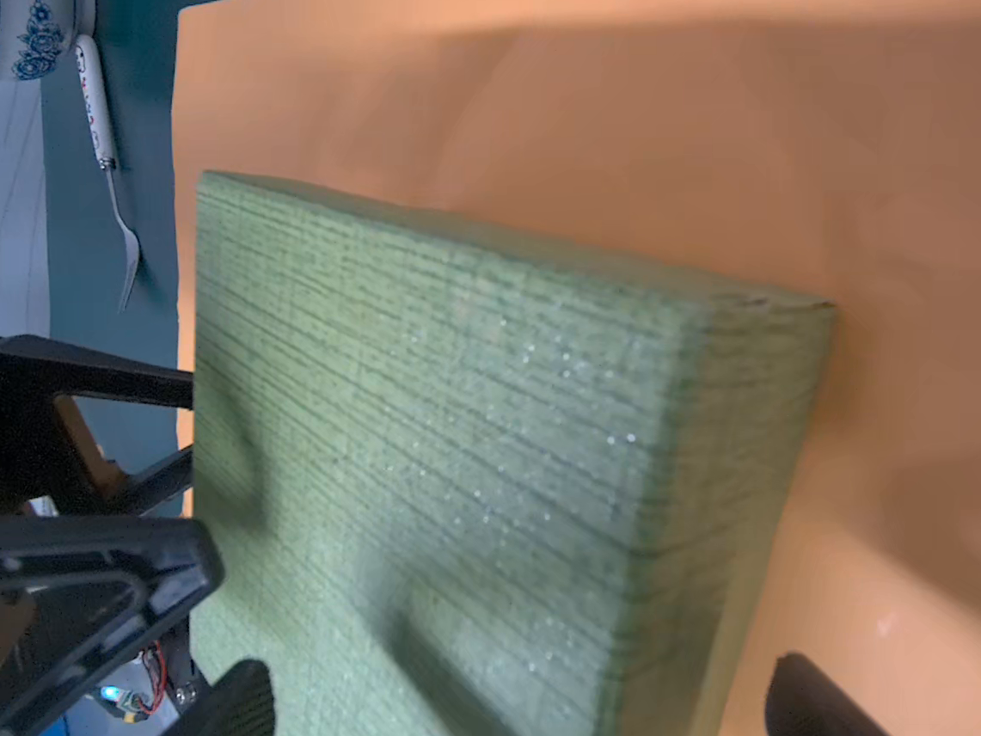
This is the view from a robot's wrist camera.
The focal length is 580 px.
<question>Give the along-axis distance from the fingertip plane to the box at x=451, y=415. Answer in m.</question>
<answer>~0.022 m</answer>
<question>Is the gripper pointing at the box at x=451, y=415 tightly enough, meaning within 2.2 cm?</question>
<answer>no</answer>
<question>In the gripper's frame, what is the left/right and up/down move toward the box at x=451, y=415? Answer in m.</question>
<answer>0.009 m left / 0.036 m up</answer>
